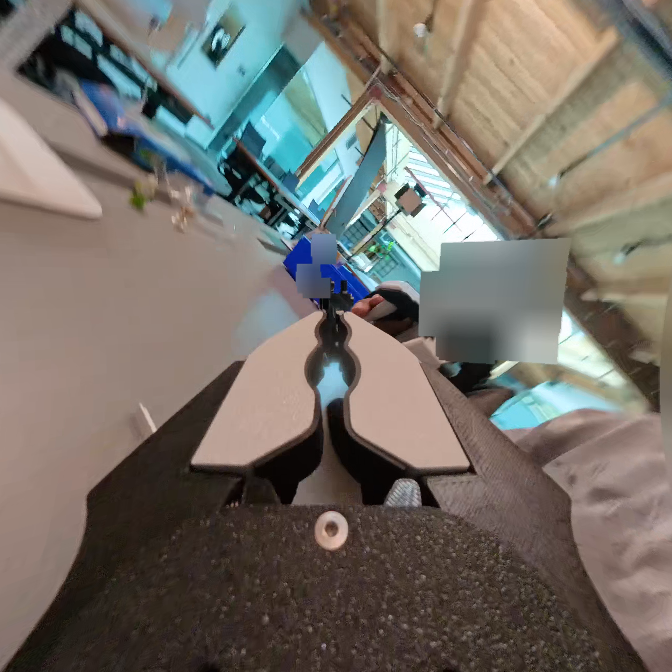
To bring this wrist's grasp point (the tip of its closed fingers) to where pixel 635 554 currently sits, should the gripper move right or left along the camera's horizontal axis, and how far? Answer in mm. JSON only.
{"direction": "right", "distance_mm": 190}

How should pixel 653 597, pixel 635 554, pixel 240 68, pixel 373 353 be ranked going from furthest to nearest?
pixel 240 68 > pixel 635 554 > pixel 653 597 > pixel 373 353

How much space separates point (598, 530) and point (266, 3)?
6860 mm

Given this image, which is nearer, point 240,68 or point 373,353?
point 373,353

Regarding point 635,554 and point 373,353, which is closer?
point 373,353

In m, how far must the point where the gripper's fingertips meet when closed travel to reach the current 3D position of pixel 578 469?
0.279

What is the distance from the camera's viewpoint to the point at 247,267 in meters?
0.548

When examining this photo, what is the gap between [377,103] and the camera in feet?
16.067

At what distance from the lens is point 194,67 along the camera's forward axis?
14.294 feet

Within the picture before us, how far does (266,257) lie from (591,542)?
2.441 ft

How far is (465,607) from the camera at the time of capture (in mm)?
41

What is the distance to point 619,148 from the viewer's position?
275.8 centimetres

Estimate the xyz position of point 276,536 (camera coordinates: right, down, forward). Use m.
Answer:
(-0.010, 0.034, 0.048)

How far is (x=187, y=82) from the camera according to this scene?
14.640 feet

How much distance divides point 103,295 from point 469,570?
0.279m

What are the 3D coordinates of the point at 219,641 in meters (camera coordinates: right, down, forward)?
(-0.015, 0.041, 0.038)

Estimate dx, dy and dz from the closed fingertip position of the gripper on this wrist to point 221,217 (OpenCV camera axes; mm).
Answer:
(-239, -238, 446)

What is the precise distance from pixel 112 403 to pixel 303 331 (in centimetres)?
14.3

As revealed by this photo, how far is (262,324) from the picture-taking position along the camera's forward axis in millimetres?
416

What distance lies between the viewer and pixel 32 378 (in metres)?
0.147

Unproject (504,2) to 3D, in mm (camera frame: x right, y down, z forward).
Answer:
(1590, -3138, 2654)

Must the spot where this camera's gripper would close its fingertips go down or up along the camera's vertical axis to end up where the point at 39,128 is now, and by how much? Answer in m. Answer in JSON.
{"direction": "up", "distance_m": 0.225}

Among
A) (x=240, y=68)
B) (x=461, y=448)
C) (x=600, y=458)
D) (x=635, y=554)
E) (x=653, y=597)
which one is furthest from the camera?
(x=240, y=68)

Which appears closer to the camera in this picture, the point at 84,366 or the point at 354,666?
the point at 354,666

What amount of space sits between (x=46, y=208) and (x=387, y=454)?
340 mm

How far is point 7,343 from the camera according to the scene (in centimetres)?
14.9

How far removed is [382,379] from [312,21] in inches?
275.85
